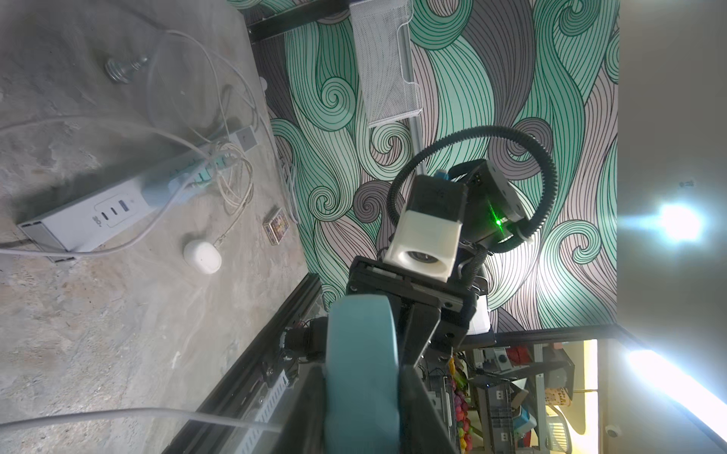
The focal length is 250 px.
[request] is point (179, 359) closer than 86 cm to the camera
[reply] yes
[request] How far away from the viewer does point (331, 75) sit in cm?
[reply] 76.4 cm
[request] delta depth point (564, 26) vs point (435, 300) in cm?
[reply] 47.5 cm
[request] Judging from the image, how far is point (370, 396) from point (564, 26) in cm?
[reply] 96.7 cm
